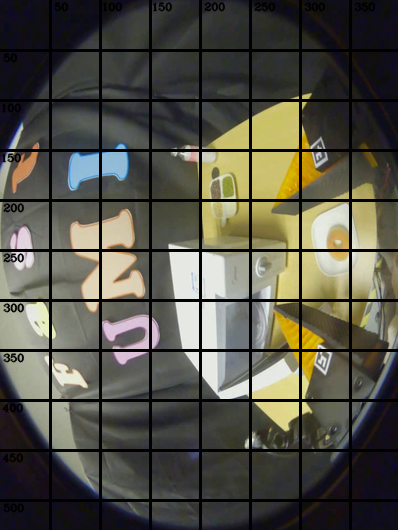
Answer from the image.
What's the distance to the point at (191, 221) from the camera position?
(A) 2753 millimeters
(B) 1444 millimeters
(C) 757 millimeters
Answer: C
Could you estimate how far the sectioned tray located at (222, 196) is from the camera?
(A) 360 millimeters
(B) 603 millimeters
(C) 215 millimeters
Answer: B
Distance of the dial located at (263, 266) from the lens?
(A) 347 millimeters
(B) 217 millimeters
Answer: A
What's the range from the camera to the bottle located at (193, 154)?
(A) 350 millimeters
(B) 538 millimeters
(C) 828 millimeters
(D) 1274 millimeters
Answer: B
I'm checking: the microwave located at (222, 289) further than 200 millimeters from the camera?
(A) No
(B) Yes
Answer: B
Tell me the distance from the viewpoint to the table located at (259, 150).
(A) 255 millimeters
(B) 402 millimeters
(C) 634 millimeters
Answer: B
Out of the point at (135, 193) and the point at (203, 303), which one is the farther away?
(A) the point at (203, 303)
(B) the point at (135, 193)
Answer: B
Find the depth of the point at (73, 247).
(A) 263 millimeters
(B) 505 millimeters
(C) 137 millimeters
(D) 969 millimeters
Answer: B
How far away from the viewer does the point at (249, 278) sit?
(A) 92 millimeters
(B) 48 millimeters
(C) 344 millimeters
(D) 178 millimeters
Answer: C
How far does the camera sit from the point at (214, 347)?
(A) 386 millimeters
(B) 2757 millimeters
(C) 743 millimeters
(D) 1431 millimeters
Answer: A
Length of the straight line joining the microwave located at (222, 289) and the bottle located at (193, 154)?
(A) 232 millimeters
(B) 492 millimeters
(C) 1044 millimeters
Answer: B
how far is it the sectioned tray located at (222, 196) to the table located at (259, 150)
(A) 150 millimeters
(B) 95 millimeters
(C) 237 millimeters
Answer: C
